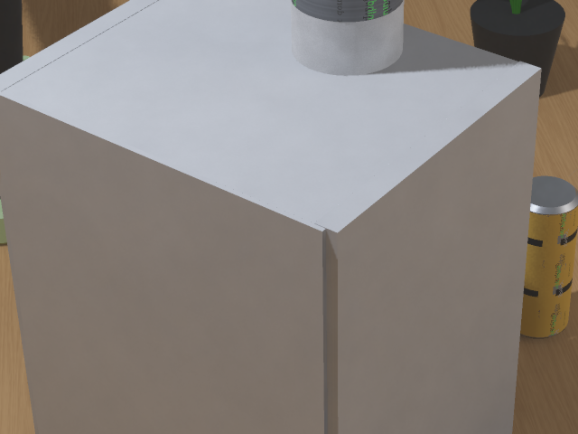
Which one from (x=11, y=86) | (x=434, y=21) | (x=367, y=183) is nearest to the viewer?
(x=367, y=183)

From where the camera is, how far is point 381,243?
3.209ft

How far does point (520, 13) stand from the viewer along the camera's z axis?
1.65m

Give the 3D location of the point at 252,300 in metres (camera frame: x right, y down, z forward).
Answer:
(-0.023, 0.052, 1.002)

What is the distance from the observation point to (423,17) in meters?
1.83

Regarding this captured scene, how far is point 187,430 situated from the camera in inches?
43.94

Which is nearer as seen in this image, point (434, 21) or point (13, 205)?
point (13, 205)

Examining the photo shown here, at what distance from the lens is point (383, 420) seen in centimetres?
106.6

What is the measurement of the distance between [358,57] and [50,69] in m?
0.21

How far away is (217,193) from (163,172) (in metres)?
0.04

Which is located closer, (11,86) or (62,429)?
(11,86)

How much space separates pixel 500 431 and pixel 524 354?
0.12 meters

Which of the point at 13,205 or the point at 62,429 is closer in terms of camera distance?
the point at 13,205

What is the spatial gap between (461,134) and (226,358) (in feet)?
0.69

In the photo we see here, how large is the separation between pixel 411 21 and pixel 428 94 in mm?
780

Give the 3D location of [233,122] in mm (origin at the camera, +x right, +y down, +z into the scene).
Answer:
(-35, -60, 1031)

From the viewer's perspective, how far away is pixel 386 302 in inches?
39.81

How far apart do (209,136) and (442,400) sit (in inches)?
10.46

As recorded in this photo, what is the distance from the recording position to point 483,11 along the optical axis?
1.65 metres

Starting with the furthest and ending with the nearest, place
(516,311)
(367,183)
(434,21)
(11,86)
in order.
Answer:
1. (434,21)
2. (516,311)
3. (11,86)
4. (367,183)

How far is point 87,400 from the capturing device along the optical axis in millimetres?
1178

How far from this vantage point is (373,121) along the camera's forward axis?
1028 millimetres

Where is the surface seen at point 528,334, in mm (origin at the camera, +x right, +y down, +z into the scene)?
(200, 98, 1355)
